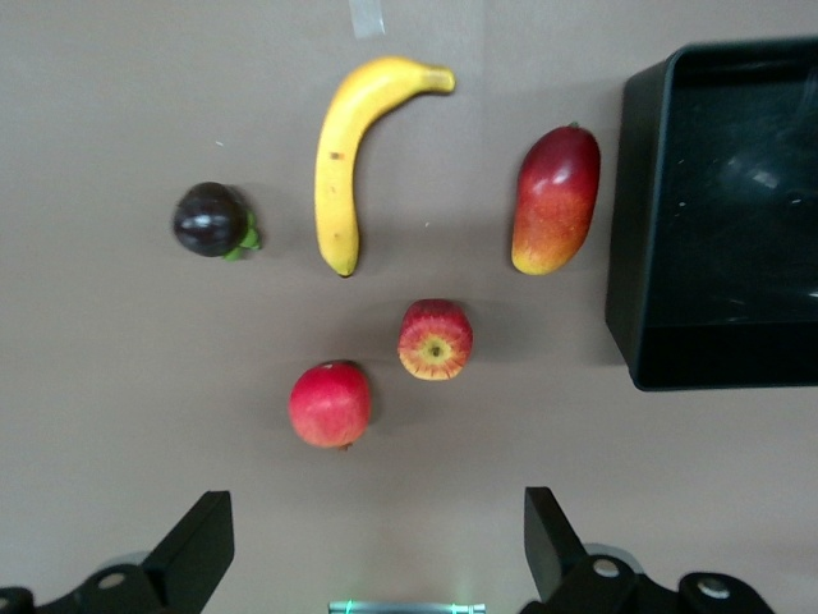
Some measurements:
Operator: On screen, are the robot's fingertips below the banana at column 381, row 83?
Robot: yes
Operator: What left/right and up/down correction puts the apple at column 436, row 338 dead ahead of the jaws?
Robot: right: 30 mm, then up: 18 mm
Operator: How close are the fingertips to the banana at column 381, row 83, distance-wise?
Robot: 319 mm
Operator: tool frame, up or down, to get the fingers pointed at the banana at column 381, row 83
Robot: up
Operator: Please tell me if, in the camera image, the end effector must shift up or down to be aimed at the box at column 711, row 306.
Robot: up
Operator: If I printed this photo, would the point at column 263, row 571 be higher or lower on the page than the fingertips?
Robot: lower
